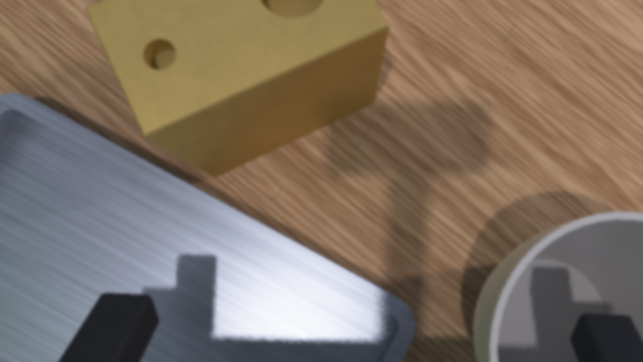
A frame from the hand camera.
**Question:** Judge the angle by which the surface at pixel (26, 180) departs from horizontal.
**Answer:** 0 deg

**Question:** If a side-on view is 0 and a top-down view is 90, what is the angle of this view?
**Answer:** 81 deg

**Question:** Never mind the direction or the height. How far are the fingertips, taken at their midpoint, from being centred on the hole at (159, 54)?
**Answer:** 8.2 cm

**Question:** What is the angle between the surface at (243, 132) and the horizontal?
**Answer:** 90 deg

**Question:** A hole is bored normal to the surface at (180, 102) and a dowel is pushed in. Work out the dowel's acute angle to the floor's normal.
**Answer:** 0 deg

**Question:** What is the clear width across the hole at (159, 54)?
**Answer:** 0.8 cm

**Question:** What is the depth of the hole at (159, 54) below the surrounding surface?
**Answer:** 0.6 cm

